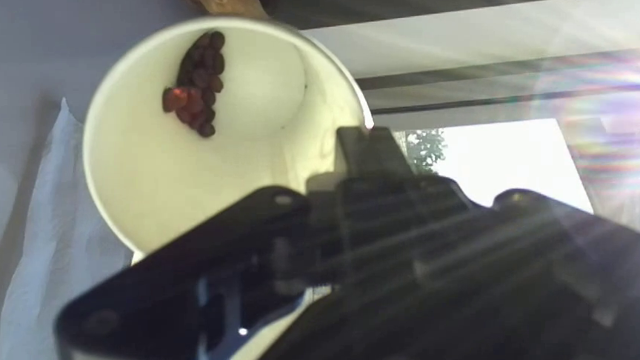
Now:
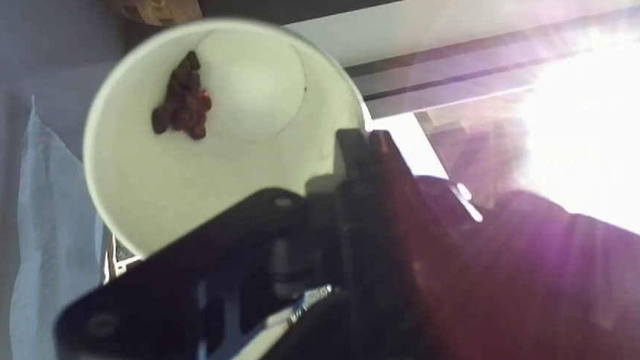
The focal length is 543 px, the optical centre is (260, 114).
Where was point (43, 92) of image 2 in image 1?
[84, 89]
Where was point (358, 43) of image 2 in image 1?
[444, 45]
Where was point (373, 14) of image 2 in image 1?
[462, 17]
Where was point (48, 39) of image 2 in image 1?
[99, 37]
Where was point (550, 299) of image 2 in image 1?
on the gripper
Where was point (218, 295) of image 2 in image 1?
on the gripper
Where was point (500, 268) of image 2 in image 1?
on the gripper
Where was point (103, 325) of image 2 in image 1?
on the gripper
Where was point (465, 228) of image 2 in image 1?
on the gripper
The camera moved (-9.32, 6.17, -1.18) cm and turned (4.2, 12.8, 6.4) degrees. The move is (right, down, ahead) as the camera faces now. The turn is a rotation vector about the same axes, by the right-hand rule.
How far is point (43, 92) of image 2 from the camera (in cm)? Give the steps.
Match in image 1: (84, 89)
Lens distortion: small
With the camera's turn undone = (84, 89) rotated by (-4.2, -12.8, -6.4) degrees = (-63, 158)
Disparity in x = -63 - 43 = -106 px
Pixels from centre = -63 - 260 = -323 px
Depth = (focal length * move right - pixels from centre * move ahead) / disparity = (543 * (-9.32) - (-323) * (-1.18)) / (-106) = (-5060.76 - 381.14) / (-106) = -5441.9 / (-106) = 51.3 cm
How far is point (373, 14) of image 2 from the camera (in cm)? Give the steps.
Match in image 1: (462, 17)
Lens distortion: small
With the camera's turn undone = (462, 17) rotated by (-4.2, -12.8, -6.4) degrees = (322, 48)
Disparity in x = 322 - 373 = -51 px
Pixels from centre = 322 - 260 = 62 px
Depth = (focal length * move right - pixels from centre * move ahead) / disparity = (543 * (-9.32) - 62 * (-1.18)) / (-51) = (-5060.76 - (-73.16)) / (-51) = -4987.6 / (-51) = 97.8 cm
